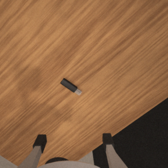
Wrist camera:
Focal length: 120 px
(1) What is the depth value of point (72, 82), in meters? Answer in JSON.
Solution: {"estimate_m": 0.294}
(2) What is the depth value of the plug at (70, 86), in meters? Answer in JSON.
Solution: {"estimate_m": 0.285}
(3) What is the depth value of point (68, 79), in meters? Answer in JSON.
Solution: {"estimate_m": 0.291}
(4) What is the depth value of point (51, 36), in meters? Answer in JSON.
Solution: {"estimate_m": 0.259}
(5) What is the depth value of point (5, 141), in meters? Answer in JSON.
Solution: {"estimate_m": 0.341}
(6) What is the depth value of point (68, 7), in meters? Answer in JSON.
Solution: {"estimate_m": 0.243}
